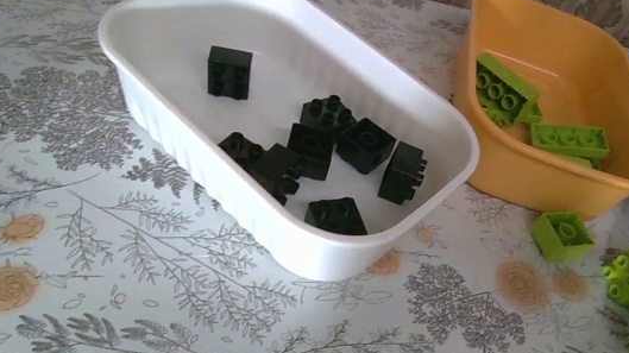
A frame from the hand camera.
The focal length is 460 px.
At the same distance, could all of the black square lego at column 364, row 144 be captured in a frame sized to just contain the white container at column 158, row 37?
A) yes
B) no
A
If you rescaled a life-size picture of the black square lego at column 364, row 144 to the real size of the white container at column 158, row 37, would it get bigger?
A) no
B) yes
B
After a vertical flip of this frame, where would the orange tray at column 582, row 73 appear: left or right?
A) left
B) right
B
